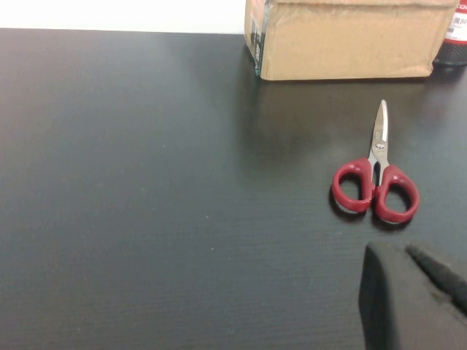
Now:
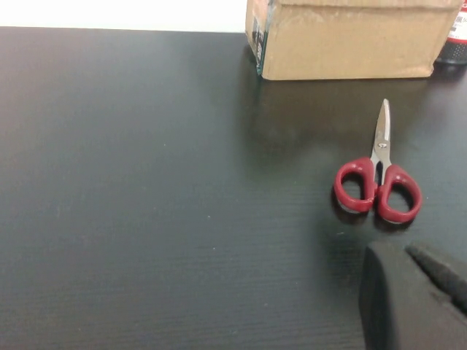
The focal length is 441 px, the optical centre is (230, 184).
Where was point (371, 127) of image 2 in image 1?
[369, 128]
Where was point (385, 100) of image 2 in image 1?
[383, 101]
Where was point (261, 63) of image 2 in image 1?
[259, 64]
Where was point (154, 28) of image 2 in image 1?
[153, 29]
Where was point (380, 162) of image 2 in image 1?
[378, 162]
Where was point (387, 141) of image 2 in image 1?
[384, 142]
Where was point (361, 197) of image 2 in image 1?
[359, 198]
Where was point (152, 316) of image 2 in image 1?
[151, 315]
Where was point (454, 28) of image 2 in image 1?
[451, 29]
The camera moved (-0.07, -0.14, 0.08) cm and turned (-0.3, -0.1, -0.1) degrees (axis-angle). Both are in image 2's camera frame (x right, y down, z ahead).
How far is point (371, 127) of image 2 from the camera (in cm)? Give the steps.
Same point in image 1: (369, 128)
Lens distortion: small
Without the rotation = (369, 128) rotated by (0.3, 0.1, 0.1) degrees = (370, 126)
Parallax in x = 370 − 371 = -1 px, too small to triangulate
Depth ≈ 42.1 cm
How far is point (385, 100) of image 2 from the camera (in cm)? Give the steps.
Same point in image 1: (383, 101)
Lens distortion: small
Without the rotation = (383, 101) rotated by (0.3, 0.1, 0.1) degrees = (384, 99)
Parallax in x = 384 − 385 = -1 px, too small to triangulate
Depth ≈ 45.8 cm
